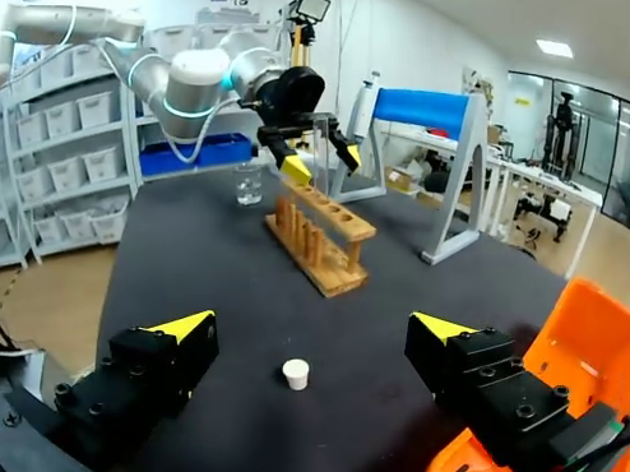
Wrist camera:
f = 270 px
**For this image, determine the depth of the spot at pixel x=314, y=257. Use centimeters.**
39.2 cm.

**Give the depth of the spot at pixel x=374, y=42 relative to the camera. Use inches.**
98.5 in.

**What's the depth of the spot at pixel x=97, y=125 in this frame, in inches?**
52.6 in.

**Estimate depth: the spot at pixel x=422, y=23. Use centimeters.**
261.6 cm.

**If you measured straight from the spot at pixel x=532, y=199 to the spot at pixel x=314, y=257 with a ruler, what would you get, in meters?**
3.321 m.

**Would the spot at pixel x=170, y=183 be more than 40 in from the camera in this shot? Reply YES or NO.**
NO.

